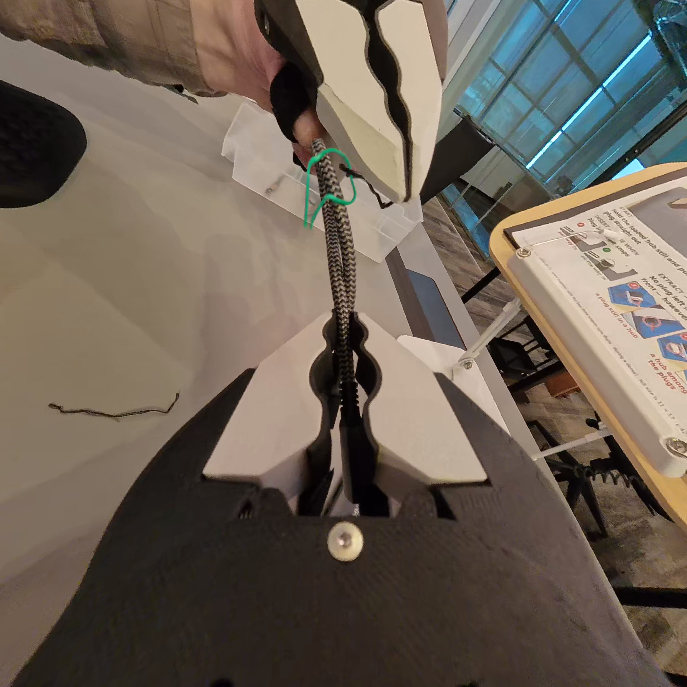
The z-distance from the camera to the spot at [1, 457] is 16.2 cm.
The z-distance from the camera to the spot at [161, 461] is 6.6 cm.
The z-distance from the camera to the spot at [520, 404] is 202.7 cm.
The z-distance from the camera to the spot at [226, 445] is 7.0 cm.
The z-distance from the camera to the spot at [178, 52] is 20.0 cm.
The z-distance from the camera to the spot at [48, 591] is 14.4 cm.
